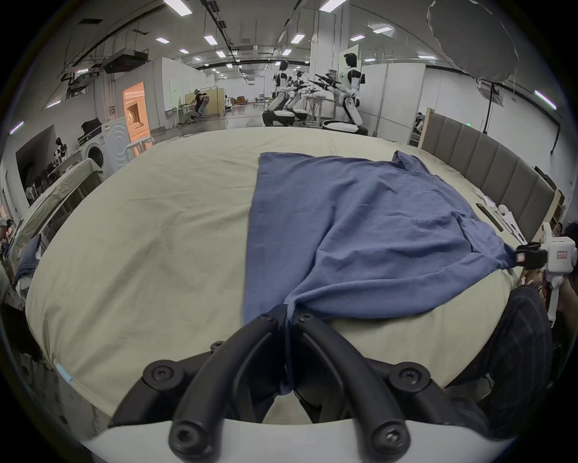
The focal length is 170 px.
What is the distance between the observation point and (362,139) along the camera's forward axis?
0.826 m

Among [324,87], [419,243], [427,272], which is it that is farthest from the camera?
[324,87]

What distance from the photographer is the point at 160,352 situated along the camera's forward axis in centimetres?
10.1

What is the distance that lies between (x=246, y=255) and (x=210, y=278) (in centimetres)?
5.0

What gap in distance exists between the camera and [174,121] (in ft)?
15.601

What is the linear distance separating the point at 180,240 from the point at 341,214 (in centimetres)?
23.9

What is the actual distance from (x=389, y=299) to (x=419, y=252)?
10.1cm

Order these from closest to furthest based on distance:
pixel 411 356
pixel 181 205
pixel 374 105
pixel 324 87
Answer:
pixel 411 356, pixel 181 205, pixel 324 87, pixel 374 105

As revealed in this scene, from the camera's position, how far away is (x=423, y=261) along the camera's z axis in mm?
183

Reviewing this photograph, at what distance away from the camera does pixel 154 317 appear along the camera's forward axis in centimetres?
12.5

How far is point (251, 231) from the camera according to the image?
22.2 centimetres

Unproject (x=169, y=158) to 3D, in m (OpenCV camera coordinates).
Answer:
(-0.444, -0.276, 0.498)

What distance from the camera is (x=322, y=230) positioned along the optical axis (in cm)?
22.3

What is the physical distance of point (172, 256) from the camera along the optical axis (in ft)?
0.603

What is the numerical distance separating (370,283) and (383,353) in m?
0.070

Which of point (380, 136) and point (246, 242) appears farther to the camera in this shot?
point (380, 136)

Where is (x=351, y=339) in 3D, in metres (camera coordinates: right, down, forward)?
(0.058, 0.099, 0.132)

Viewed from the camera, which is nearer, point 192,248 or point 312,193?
point 192,248

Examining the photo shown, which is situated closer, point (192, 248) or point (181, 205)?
point (192, 248)

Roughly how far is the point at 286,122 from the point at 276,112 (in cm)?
31.3

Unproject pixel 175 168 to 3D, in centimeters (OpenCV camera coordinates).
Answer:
(-33.4, -18.5, 40.6)

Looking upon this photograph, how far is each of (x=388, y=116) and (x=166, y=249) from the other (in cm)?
381.9

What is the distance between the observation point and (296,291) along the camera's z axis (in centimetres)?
14.2
